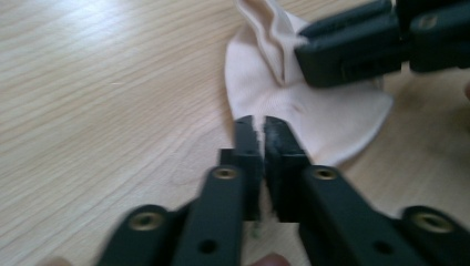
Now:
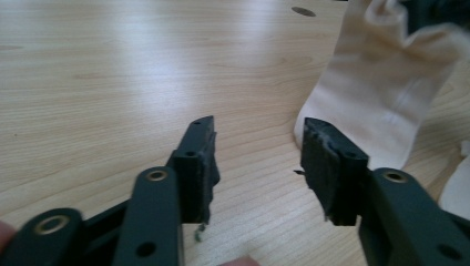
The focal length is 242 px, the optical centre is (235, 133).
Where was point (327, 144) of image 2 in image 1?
on the gripper
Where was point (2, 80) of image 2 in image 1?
out of view
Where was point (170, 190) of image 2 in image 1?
on the gripper
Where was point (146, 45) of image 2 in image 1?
out of view
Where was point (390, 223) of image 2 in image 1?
on the gripper
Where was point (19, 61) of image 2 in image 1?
out of view
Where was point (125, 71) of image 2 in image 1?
out of view
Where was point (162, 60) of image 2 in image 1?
out of view
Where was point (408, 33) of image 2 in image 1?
moved
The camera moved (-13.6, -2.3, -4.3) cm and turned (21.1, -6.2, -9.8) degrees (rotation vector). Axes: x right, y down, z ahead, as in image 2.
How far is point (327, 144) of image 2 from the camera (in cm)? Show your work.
In image 1: it moves with the camera, so can't triangulate
Estimated depth ~ 8.5 cm
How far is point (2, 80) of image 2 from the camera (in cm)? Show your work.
In image 1: out of view, so can't triangulate
Estimated depth ~ 16.9 cm
